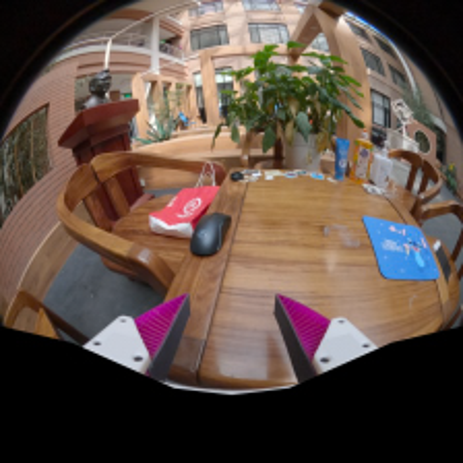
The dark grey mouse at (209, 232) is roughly 60 mm across.
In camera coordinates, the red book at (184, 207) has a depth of 745 mm.
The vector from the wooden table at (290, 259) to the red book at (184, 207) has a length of 552 mm.
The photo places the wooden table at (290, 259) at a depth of 308 mm.
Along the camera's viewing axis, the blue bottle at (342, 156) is 516 mm out.
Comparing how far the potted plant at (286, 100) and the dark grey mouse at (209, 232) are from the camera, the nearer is the dark grey mouse.
